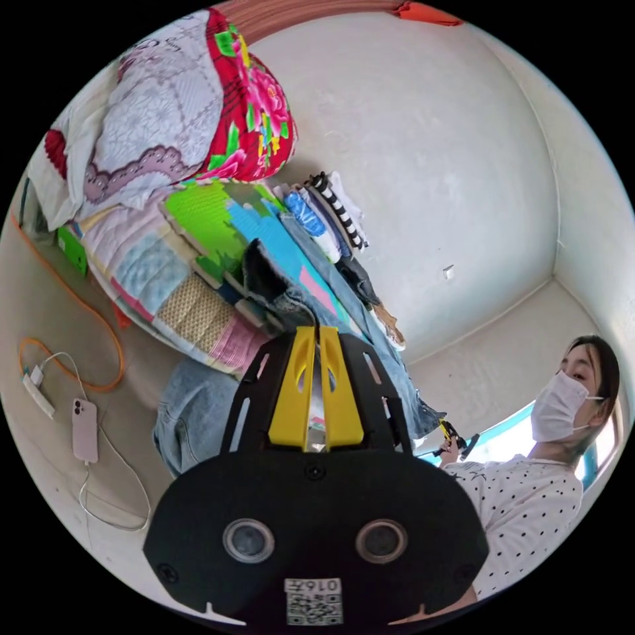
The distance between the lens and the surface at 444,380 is 1.93 m.
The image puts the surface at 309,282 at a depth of 0.53 m.
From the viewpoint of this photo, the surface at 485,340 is 1.79 m away.
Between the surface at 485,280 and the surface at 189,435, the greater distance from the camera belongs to the surface at 485,280.
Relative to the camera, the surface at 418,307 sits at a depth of 1.68 m.
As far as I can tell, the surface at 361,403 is 0.07 m from the camera.
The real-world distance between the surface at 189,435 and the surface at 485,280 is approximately 2.35 m.
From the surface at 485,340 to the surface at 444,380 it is 0.75 m.
